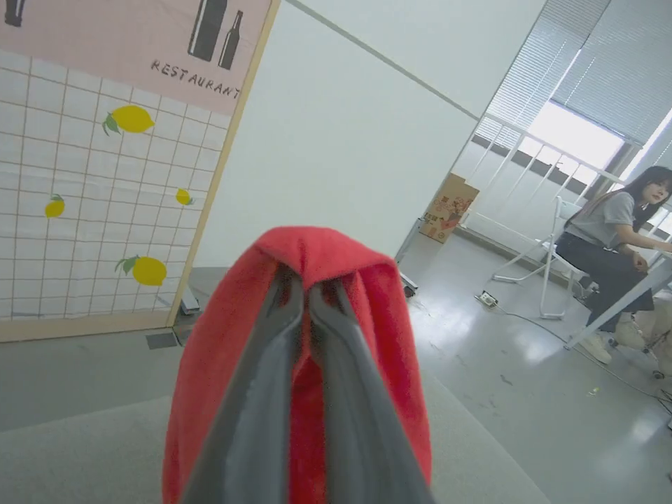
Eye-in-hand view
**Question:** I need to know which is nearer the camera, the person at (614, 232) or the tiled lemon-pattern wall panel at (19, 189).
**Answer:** That would be the tiled lemon-pattern wall panel.

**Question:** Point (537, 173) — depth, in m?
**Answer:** Approximately 3.47 metres.

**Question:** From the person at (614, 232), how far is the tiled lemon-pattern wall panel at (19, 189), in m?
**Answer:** 2.89 metres or so.

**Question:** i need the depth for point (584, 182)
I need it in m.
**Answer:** Around 3.46 metres.

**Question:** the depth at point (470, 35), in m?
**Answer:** Approximately 1.22 metres.

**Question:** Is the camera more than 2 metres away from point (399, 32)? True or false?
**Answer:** false

